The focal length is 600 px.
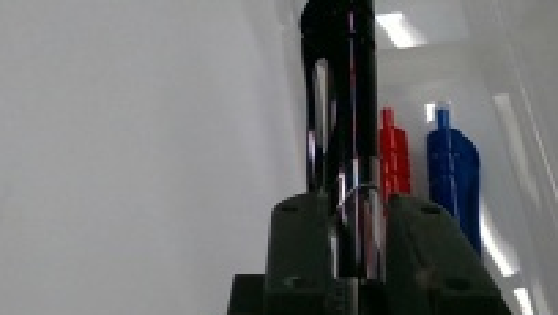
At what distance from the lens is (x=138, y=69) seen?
215 millimetres

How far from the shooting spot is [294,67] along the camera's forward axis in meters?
0.21

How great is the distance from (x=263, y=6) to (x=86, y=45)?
0.07 metres

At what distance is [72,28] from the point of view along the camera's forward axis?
0.22 m

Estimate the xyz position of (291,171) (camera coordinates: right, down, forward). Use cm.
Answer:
(0.4, 0.5, 19.7)

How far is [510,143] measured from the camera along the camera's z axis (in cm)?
19.7

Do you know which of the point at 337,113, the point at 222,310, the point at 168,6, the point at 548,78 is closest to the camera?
the point at 337,113

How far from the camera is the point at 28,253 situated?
188mm

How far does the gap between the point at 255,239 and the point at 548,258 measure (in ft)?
0.30

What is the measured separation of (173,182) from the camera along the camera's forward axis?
0.645ft

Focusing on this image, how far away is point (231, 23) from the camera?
8.72 inches

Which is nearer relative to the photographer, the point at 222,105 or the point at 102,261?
the point at 102,261

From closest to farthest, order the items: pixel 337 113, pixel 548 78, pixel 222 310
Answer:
1. pixel 337 113
2. pixel 222 310
3. pixel 548 78

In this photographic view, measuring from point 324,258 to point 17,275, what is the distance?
5.48 inches

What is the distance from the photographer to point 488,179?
0.19 m

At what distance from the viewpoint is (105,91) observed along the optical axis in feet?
0.69

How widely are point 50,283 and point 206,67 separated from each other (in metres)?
0.09

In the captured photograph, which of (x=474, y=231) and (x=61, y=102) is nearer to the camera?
(x=474, y=231)

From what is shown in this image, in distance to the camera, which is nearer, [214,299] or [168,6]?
[214,299]

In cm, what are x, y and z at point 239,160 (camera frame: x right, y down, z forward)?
(-1.3, 0.1, 19.9)

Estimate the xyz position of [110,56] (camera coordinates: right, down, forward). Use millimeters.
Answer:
(-60, -36, 217)

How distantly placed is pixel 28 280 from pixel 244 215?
70 millimetres
